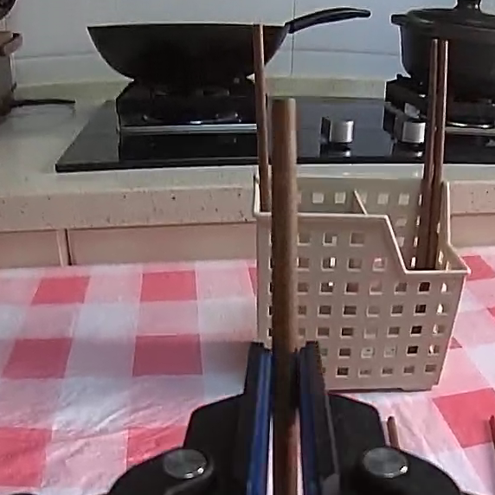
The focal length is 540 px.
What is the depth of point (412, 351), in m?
0.379
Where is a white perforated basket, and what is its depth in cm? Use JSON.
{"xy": [381, 318], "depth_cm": 36.0}
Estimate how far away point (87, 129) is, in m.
0.734
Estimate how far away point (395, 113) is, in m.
0.915
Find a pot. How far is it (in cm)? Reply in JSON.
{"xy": [491, 48], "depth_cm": 74.9}
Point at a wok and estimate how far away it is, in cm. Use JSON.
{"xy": [179, 56], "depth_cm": 68.5}
